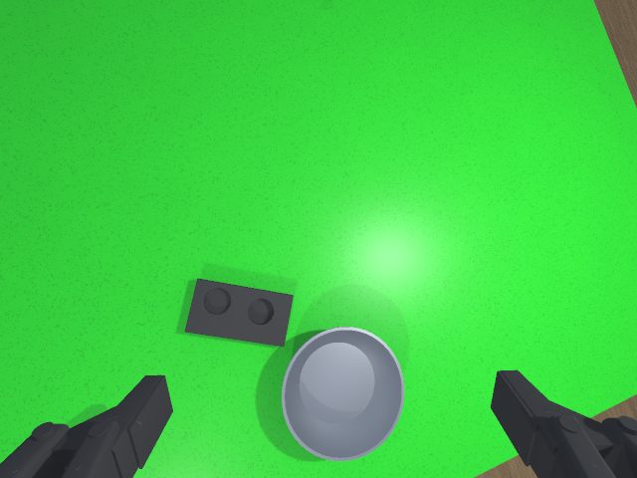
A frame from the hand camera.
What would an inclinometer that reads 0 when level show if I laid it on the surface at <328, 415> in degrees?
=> 0°
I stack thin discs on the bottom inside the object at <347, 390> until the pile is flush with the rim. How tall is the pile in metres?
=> 0.03 meters
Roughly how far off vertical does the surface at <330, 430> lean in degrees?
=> 43°
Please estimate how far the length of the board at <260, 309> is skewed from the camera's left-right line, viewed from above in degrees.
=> 10°
